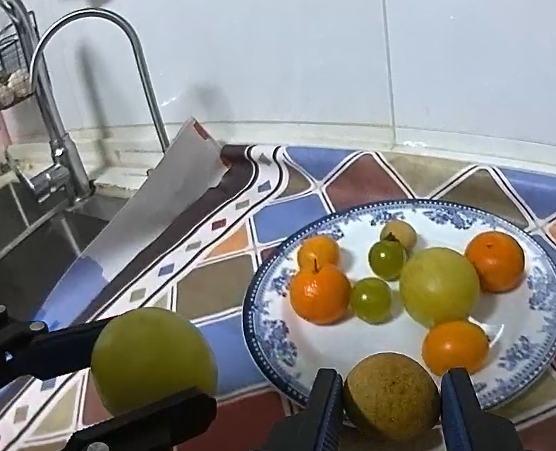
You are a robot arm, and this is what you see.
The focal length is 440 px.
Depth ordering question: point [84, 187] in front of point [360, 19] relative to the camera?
No.
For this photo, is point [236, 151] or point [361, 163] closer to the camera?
Point [361, 163] is closest.
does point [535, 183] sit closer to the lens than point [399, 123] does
Yes.
